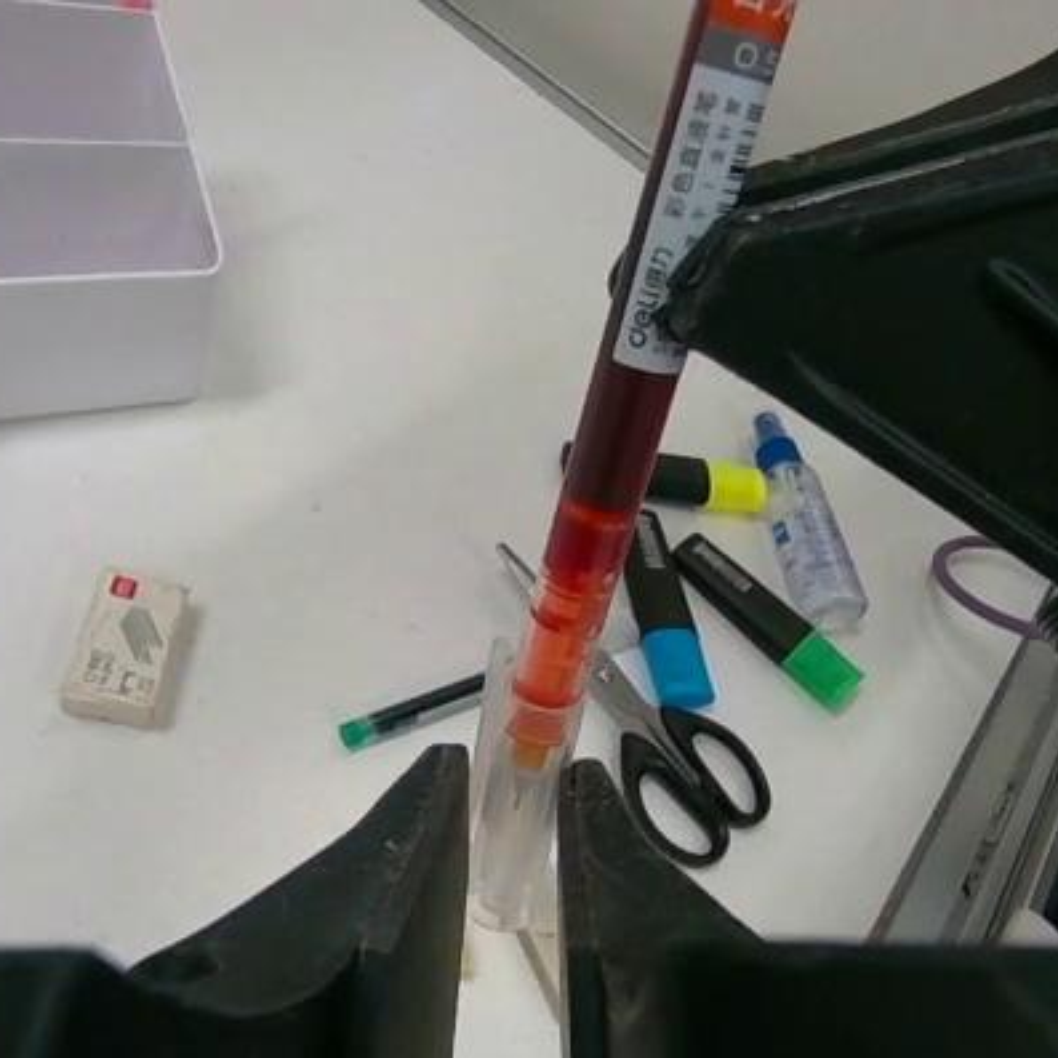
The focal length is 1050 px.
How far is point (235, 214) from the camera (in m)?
0.52
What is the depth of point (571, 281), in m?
0.59
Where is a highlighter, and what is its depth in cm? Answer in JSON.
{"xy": [662, 614], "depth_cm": 45.2}
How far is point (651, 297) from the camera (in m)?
0.11
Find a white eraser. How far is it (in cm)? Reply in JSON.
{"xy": [118, 667], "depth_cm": 35.1}
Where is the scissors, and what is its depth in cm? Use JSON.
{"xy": [656, 747], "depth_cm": 42.1}
